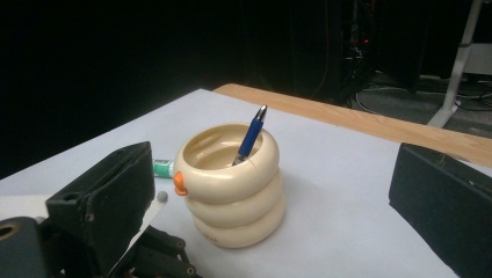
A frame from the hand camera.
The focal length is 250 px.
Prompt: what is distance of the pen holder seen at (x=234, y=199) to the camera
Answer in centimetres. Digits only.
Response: 21.4

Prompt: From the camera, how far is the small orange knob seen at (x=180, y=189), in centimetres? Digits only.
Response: 22.1

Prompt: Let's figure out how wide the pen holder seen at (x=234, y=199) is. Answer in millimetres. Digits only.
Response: 96

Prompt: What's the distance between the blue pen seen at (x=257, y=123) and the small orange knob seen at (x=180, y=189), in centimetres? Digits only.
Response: 9.1

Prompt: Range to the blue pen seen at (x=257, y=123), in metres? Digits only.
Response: 0.237

